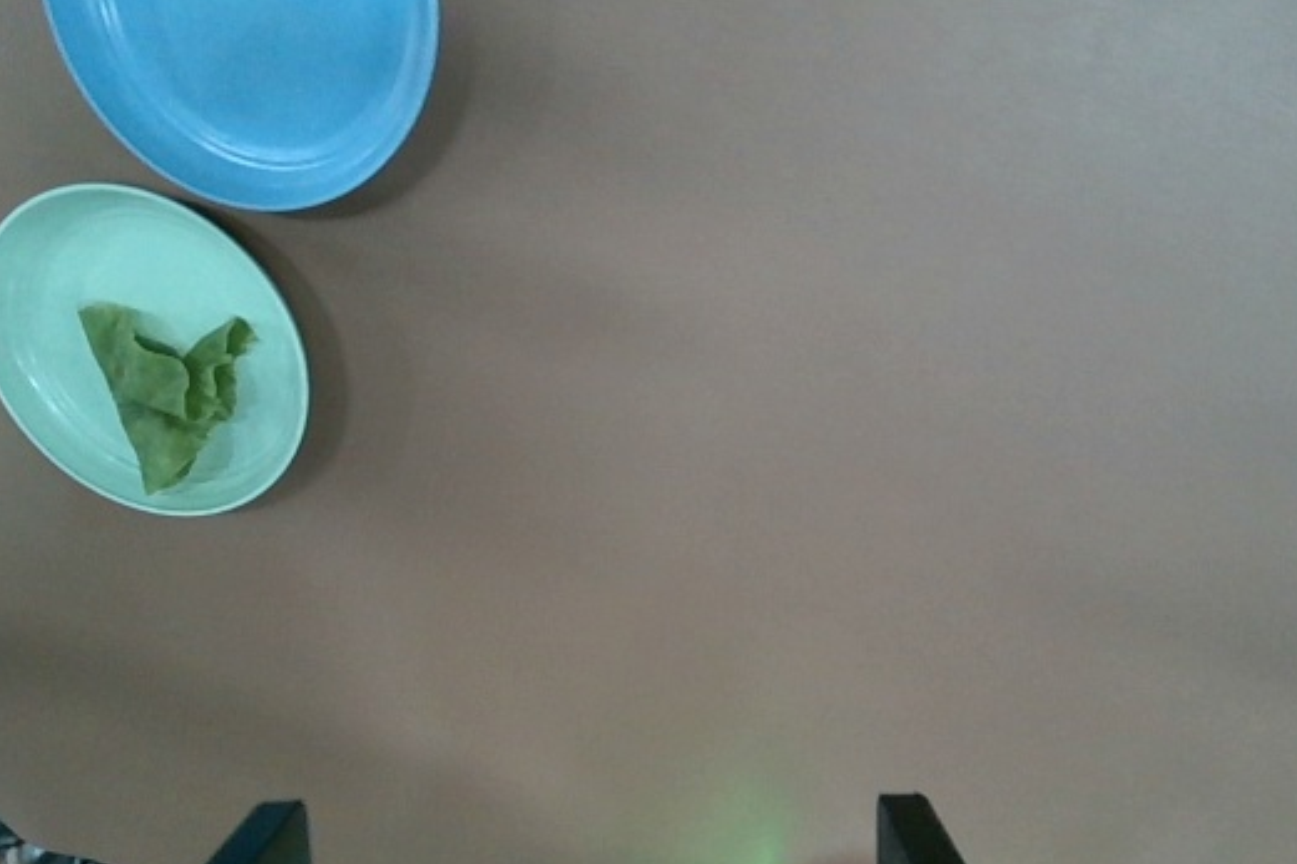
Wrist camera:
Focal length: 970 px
The real-world width of the pale green plate is close to 7.8 inches.
